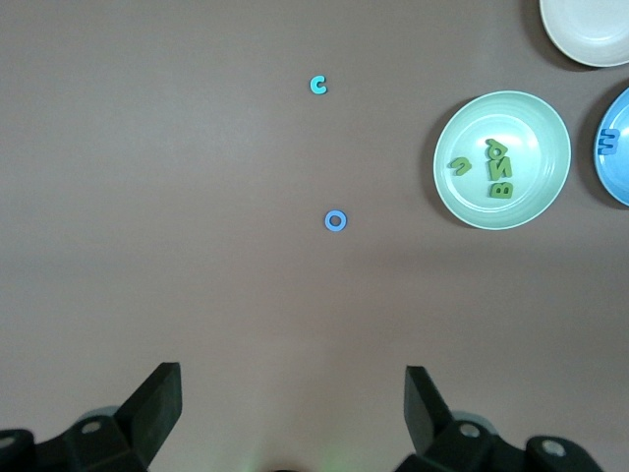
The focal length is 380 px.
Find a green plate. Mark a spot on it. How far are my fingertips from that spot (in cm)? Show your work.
Where the fingertips would meet: pixel (293, 384), depth ~ 16.4 cm
Green plate: pixel (503, 147), depth ~ 56.6 cm
Forward = object depth - fingertip depth = 56.6 - 16.4 = 40.2 cm
Right of the fingertips ~ 28.8 cm
Down from the fingertips ~ -20.0 cm
Total distance = sqrt(forward**2 + right**2 + down**2) = sqrt(40.2**2 + 28.8**2 + (-20.0)**2) = 53.3 cm
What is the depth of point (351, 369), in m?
0.653
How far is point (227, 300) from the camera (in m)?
0.632
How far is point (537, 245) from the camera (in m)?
0.601
